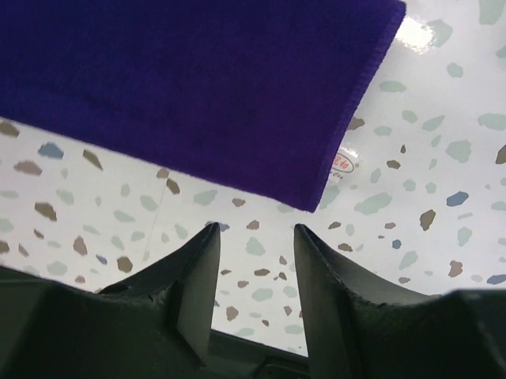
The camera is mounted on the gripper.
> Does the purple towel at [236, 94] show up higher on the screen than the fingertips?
yes
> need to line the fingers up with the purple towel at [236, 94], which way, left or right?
left
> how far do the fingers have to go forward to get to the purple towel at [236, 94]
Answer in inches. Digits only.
3.4
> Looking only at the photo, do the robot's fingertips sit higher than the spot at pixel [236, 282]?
yes
